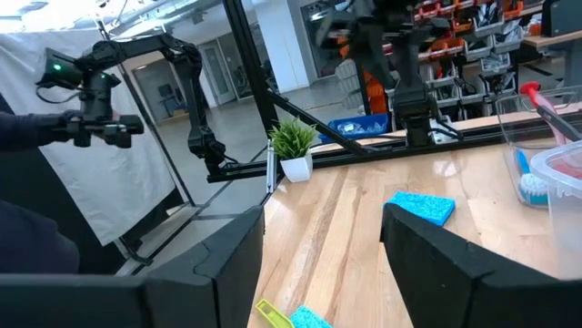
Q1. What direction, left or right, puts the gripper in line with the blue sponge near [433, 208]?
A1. right

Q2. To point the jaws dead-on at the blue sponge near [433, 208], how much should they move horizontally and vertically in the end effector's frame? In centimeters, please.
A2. 22.1 centimeters to the right, 17.8 centimeters down

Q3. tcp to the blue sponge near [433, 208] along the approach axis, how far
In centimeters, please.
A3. roughly 33.2 centimeters

